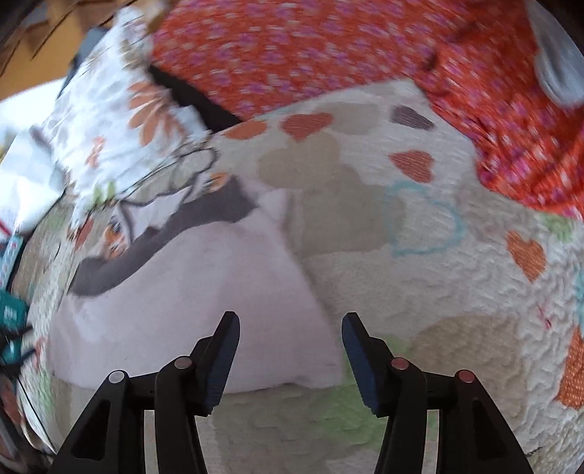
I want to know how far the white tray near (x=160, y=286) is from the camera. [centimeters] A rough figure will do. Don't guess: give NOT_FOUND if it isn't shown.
NOT_FOUND

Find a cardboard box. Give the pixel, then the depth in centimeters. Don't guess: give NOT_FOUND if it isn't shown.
NOT_FOUND

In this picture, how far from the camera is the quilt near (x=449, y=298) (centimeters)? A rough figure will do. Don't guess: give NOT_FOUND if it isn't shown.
17

